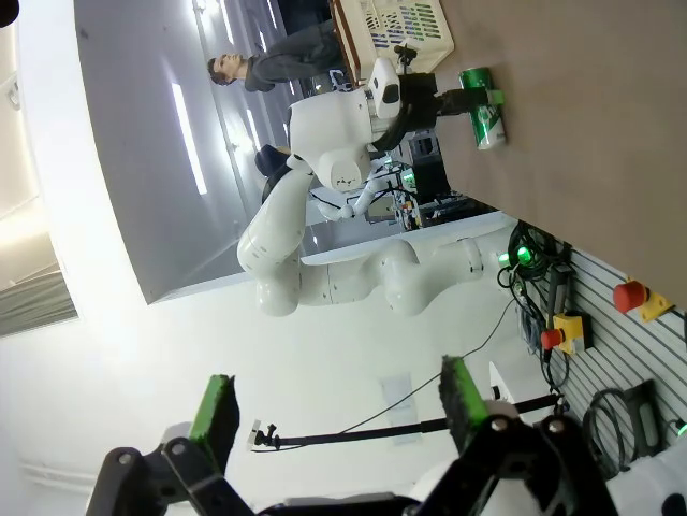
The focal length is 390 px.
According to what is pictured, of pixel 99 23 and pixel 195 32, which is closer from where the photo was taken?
pixel 99 23

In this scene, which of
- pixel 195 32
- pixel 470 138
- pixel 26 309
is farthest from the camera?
pixel 195 32

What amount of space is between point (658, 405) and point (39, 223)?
3850mm

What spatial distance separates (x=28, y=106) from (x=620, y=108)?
2.720 meters

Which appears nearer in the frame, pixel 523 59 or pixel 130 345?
pixel 523 59

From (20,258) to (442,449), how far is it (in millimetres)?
3828

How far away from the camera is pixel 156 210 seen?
2283mm

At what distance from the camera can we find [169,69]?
2634mm

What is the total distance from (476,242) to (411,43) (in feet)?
1.711

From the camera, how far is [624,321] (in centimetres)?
52.8

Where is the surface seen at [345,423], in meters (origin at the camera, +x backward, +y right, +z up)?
(-2.207, 0.006, -0.954)

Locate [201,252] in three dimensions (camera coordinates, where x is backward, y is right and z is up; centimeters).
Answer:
(-275.3, -106.8, 9.7)

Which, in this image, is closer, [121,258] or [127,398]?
[121,258]

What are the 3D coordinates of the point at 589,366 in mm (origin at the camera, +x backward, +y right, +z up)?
(-681, 518, -213)

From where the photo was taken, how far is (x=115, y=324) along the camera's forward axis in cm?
206.2

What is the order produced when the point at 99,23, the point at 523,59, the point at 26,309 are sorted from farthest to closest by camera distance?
1. the point at 26,309
2. the point at 99,23
3. the point at 523,59

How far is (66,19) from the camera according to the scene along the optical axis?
1.515 metres

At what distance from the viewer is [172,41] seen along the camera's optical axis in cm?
269.3

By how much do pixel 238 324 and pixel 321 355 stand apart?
1.569ft

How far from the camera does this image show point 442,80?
0.836 meters

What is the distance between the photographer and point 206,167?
3081mm

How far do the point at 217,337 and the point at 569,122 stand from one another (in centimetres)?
201.0

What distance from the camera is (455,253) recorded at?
0.956 m
